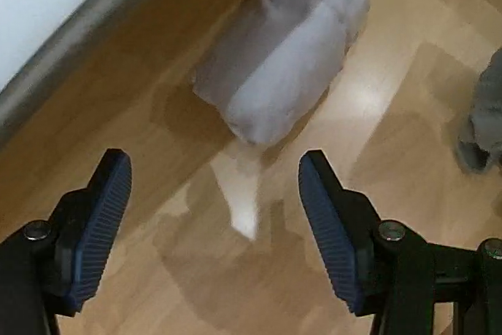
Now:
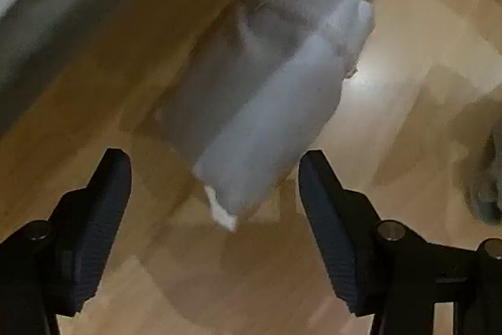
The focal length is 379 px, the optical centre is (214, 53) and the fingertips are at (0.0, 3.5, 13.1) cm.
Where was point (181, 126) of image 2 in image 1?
[214, 80]
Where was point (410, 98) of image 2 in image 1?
[402, 70]
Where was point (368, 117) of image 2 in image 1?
[366, 85]
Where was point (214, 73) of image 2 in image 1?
[243, 35]
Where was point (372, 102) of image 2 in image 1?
[370, 73]
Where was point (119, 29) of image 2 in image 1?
[159, 10]
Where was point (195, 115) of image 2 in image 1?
[224, 73]
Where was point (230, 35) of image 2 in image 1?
[256, 7]
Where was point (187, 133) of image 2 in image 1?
[220, 84]
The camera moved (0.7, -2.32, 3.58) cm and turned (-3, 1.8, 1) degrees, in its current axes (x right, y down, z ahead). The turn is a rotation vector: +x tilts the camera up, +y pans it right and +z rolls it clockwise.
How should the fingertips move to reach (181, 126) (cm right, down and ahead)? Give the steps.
Match in image 1: (214, 80)
Lens distortion: small
Without the rotation = (214, 80) rotated by (3, -1.8, -1) degrees = (202, 60)
Parallax in y = 60 - 126 = -66 px
Pixels from centre = 60 - 53 = 7 px
Depth = (focal length × move down - pixels from centre × move ahead) / parallax = (379 × (-2.32) - 7 × 3.58) / (-66) = (-879.28 - 25.06) / (-66) = -904.34 / (-66) = 13.7 cm
Right of the camera = (x - centre x) × depth / focal length = (181 - 214) × 13.7 / 379 = -1.2 cm
Down from the camera = (y - centre y) × depth / focal length = (126 - 53) × 13.7 / 379 = 2.6 cm
From the fingertips = (right, down, depth) - fingertips = (-1.2, 2.6, 13.7) - (0.0, 3.5, 13.1) = (-1.2, -0.9, 0.6) cm
Between the fingers? maybe
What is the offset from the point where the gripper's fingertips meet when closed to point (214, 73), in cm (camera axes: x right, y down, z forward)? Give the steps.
Match in image 1: (243, 35)
Lens distortion: small
Without the rotation = (243, 35) rotated by (3, -1.8, -1) degrees = (231, 15)
Parallax in y = 15 - 73 = -58 px
Pixels from centre = 15 - 53 = -38 px
Depth = (focal length × move down - pixels from centre × move ahead) / parallax = (379 × (-2.32) - (-38) × 3.58) / (-58) = (-879.28 - (-136.04)) / (-58) = -743.24 / (-58) = 12.8 cm
Right of the camera = (x - centre x) × depth / focal length = (214 - 214) × 12.8 / 379 = 0.0 cm
Down from the camera = (y - centre y) × depth / focal length = (73 - 53) × 12.8 / 379 = 0.7 cm
From the fingertips = (right, down, depth) - fingertips = (0.0, 0.7, 12.8) - (0.0, 3.5, 13.1) = (0.0, -2.8, -0.3) cm
Between the fingers? no
